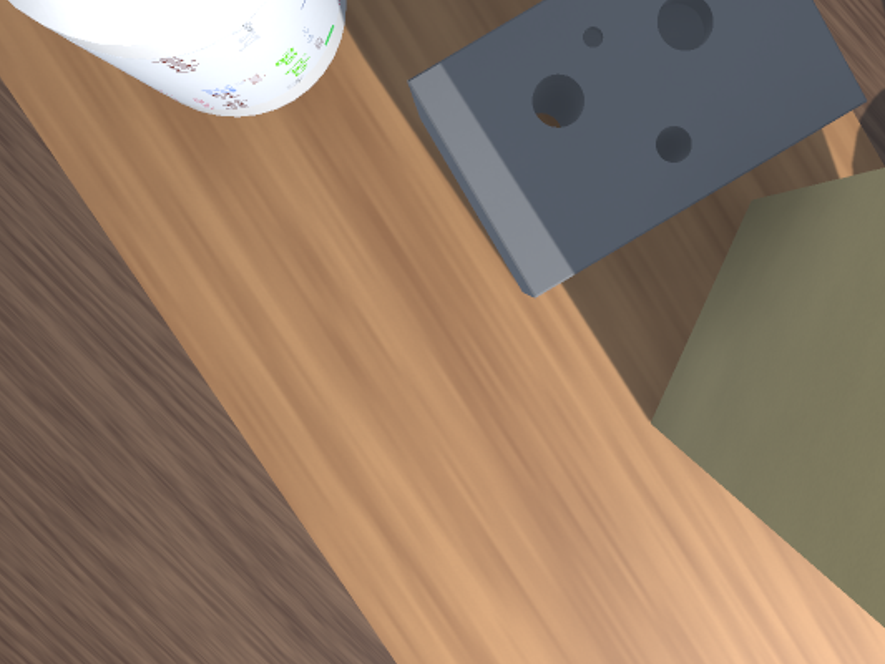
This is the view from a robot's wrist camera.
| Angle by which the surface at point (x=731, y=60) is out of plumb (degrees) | 90 |
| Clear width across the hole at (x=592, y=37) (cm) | 0.5 |
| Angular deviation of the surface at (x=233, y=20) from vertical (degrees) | 0 |
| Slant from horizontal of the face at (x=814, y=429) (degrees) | 90 |
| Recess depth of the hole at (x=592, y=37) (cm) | 0.3 |
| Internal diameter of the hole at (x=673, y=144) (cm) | 0.9 |
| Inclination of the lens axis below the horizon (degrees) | 86 |
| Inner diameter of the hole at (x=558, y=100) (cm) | 1.2 |
